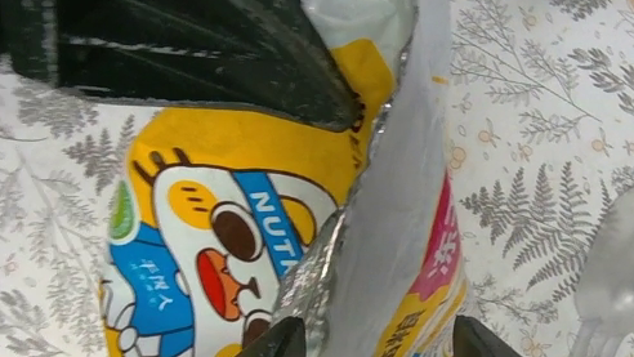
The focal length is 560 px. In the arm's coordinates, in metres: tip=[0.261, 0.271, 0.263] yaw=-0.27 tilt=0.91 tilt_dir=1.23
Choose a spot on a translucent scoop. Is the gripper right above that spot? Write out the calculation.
Translucent scoop: pixel (620, 293)
Where the gripper would land: (352, 298)
Error right in the picture ~ 0.193 m
Error up in the picture ~ 0.004 m
Picture right, in the arm's axes = (cos(yaw), sin(yaw)) = (cos(-0.27), sin(-0.27)) = (0.964, -0.267)
Picture up, in the arm's axes = (-sin(yaw), cos(yaw)) = (0.267, 0.964)
Move = error right * picture right + error up * picture up = 0.193 * (0.964, -0.267) + 0.004 * (0.267, 0.964) = (0.187, -0.048) m
Target = tip + move = (0.261, 0.271) + (0.187, -0.048) = (0.448, 0.223) m
Distance to move = sqrt(0.187**2 + (-0.048)**2) = 0.193 m
Lined up (within 0.02 m)? 0.193 >= 0.02, so no
